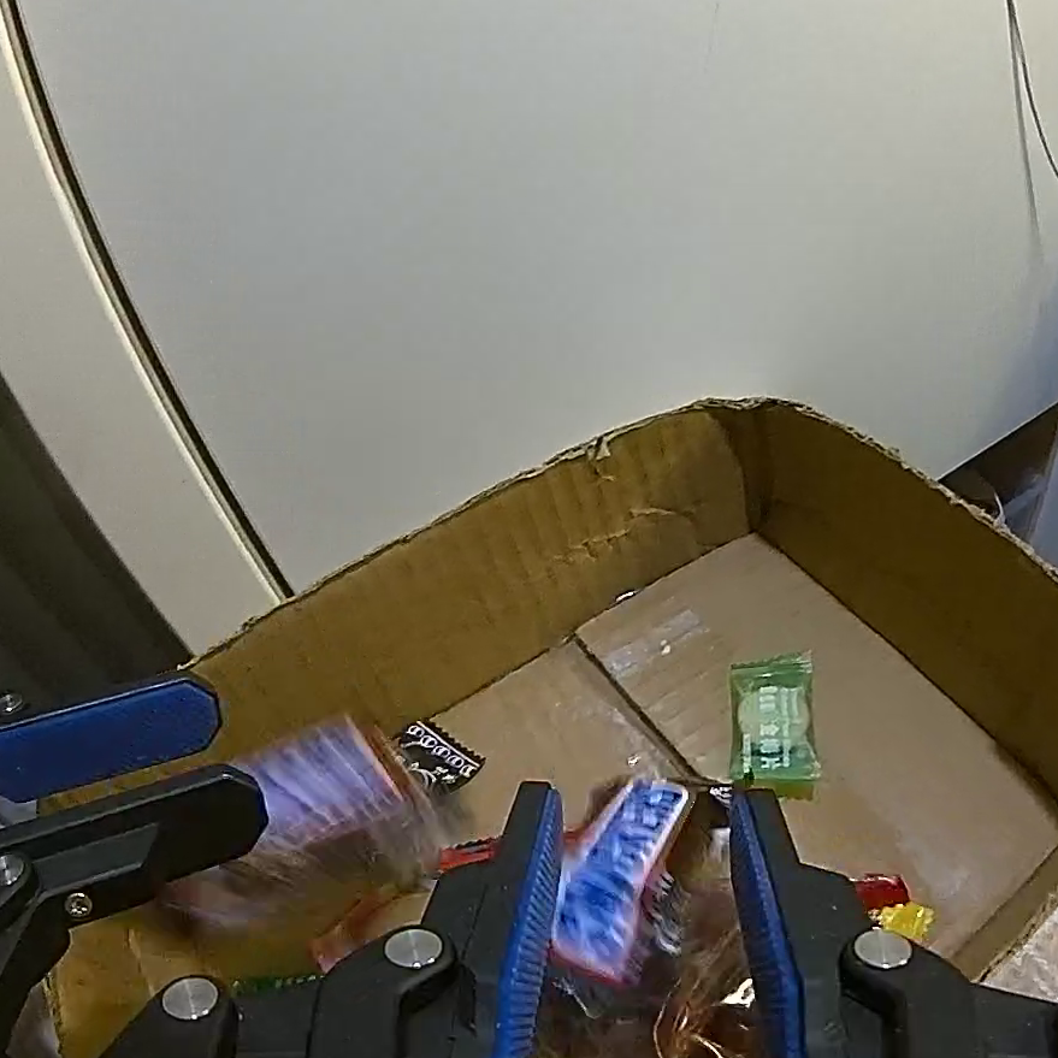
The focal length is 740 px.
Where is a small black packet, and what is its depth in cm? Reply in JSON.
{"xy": [442, 764], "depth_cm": 21.6}
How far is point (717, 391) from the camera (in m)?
0.31
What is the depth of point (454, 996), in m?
0.07
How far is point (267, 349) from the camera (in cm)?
19.3
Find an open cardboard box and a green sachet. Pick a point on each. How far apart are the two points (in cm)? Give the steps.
Open cardboard box: at (935, 584), depth ≈ 19.9 cm
Green sachet: at (769, 722), depth ≈ 20.5 cm
Offset in the image plane ≈ 6.2 cm
Depth offset = 20.5 − 19.9 = 0.6 cm
Total distance = √(offset in the image plane² + depth offset²) = √(6.2² + 0.6²) = 6.2 cm
